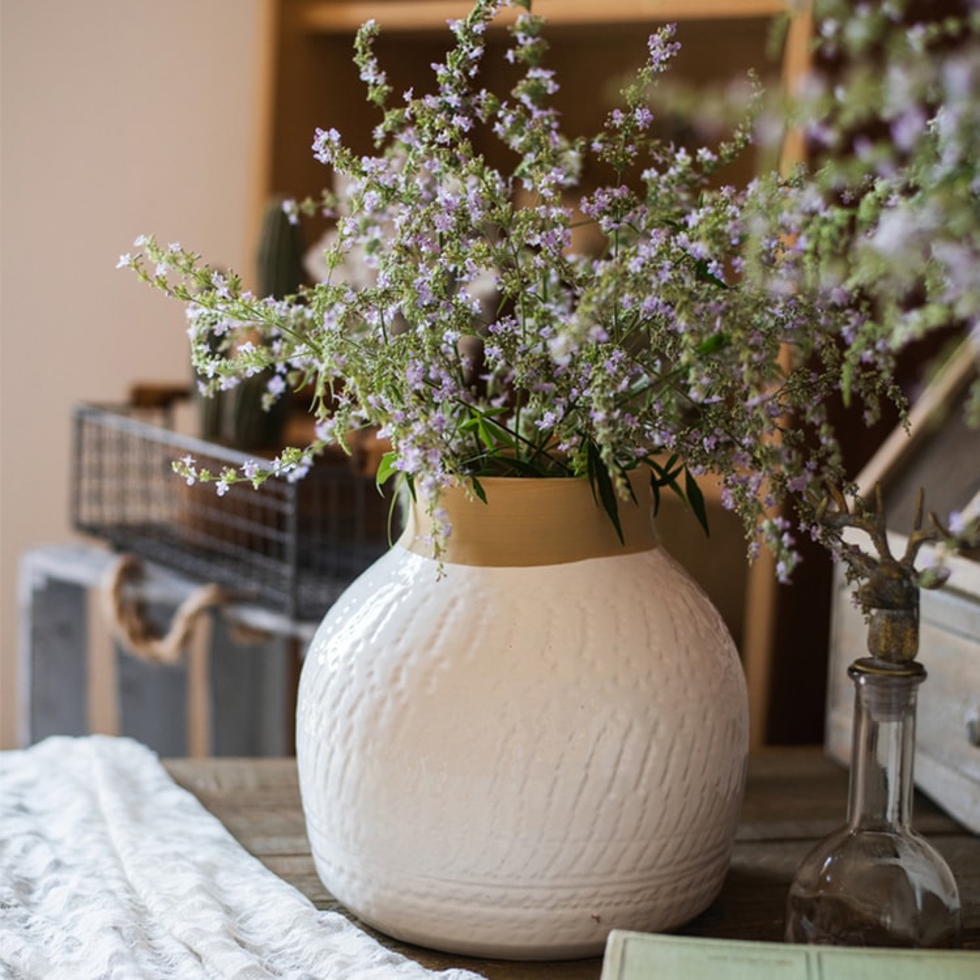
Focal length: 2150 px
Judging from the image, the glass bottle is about 12.8 cm long.
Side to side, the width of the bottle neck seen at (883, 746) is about 2.7 cm.
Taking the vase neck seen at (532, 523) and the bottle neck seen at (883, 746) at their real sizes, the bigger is the vase neck.
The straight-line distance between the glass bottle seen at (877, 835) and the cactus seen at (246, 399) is 93.7 cm.
